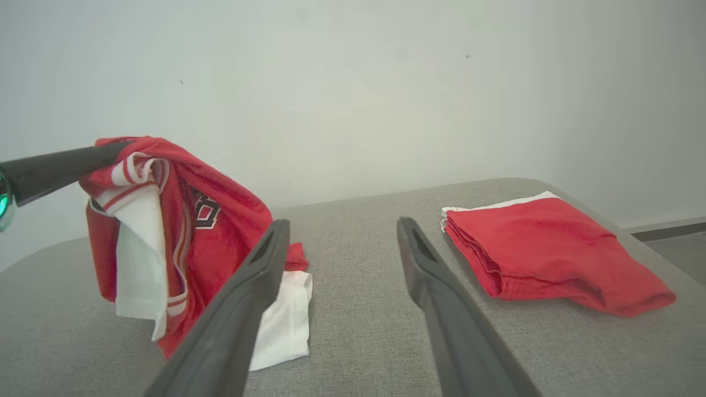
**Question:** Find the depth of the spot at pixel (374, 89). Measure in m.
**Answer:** 0.552 meters

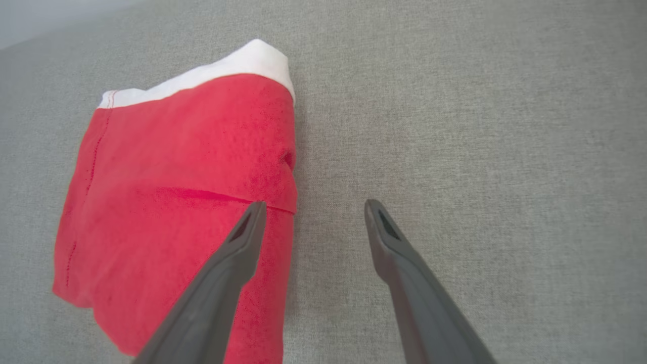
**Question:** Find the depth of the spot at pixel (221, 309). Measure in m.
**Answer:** 0.067 meters

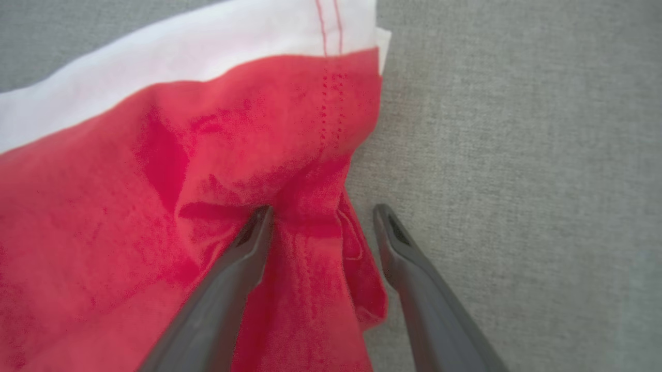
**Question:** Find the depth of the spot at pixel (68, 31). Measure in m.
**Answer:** 0.123 meters

